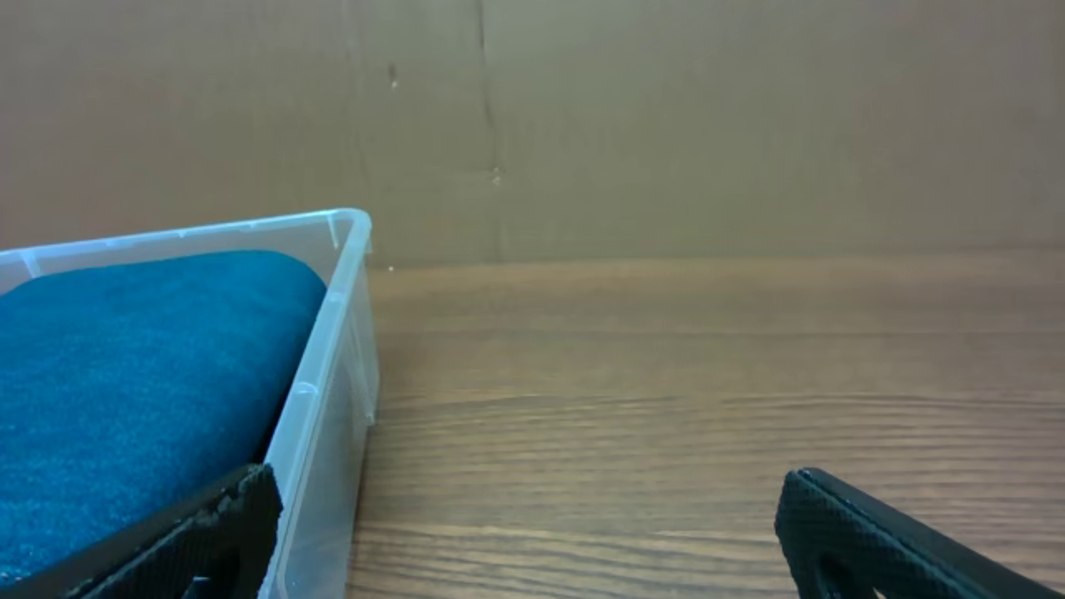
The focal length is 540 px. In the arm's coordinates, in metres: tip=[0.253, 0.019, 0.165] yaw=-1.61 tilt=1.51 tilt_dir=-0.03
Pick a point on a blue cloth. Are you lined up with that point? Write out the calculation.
Blue cloth: at (153, 346)
Where the gripper would land if it went straight down: below the picture
Error right in the picture ≈ -0.170 m
Error up in the picture ≈ 0.130 m
Picture right, in the arm's axes = (cos(yaw), sin(yaw)) = (cos(-1.61), sin(-1.61)) = (-0.039, -0.999)
Picture up, in the arm's axes = (-sin(yaw), cos(yaw)) = (0.999, -0.039)
Move = error right * picture right + error up * picture up = -0.170 * (-0.039, -0.999) + 0.130 * (0.999, -0.039) = (0.137, 0.165) m
New position = tip + move = (0.253, 0.019) + (0.137, 0.165) = (0.390, 0.184) m
Distance to move = sqrt(0.137^2 + 0.165^2) = 0.214 m
Lined up (within 0.02 m)? 0.214 >= 0.02, so no
